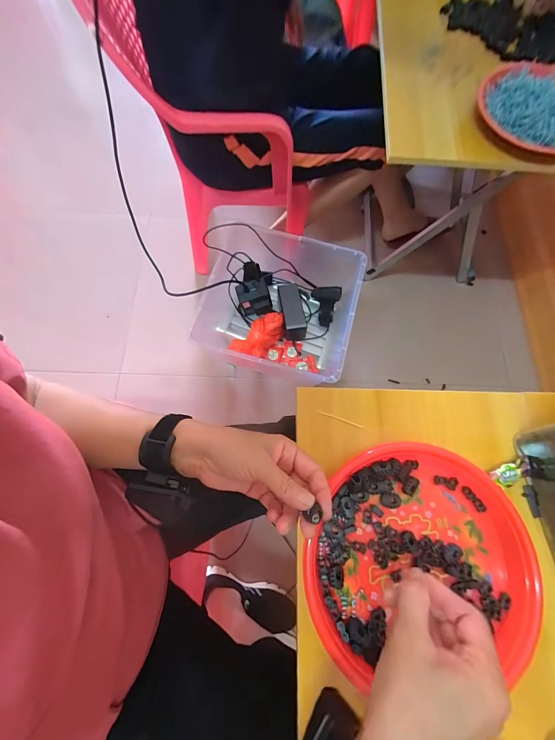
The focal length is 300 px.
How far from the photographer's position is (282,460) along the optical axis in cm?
28.6

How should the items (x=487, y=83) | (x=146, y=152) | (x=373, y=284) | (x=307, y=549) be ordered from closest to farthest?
(x=307, y=549) < (x=487, y=83) < (x=146, y=152) < (x=373, y=284)

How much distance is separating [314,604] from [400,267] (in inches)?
50.22

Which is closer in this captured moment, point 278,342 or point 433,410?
point 433,410

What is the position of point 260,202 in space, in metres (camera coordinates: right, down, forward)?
(-0.043, -0.424, 0.756)

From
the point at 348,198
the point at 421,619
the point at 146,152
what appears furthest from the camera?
the point at 348,198

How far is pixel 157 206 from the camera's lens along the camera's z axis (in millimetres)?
886

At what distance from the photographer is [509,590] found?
320mm

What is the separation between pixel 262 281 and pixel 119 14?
1.593ft

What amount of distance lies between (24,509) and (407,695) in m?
0.293

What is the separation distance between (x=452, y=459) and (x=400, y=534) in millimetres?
103

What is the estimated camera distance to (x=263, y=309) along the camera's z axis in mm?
711

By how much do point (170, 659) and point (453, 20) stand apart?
122.4 centimetres

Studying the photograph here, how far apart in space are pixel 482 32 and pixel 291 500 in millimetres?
920

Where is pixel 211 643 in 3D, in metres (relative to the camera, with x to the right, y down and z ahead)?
(-0.091, 0.377, 0.411)

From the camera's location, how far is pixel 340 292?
727mm

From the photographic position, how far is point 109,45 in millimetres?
427

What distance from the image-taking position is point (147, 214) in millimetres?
925

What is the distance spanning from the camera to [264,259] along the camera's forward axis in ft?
2.325

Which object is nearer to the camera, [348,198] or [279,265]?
[279,265]

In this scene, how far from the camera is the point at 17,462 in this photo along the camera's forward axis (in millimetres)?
221

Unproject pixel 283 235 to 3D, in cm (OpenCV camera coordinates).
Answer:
(1.2, -29.3, 64.9)

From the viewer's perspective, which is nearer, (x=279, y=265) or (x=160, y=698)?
(x=160, y=698)
